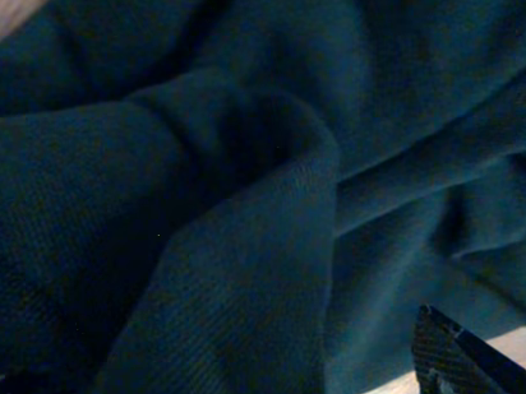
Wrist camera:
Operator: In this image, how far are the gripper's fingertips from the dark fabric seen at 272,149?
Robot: approx. 0.044 meters
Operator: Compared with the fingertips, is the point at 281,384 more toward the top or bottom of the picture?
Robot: bottom
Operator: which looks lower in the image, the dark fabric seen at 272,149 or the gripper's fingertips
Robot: the gripper's fingertips
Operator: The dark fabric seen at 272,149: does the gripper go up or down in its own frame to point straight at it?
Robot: up
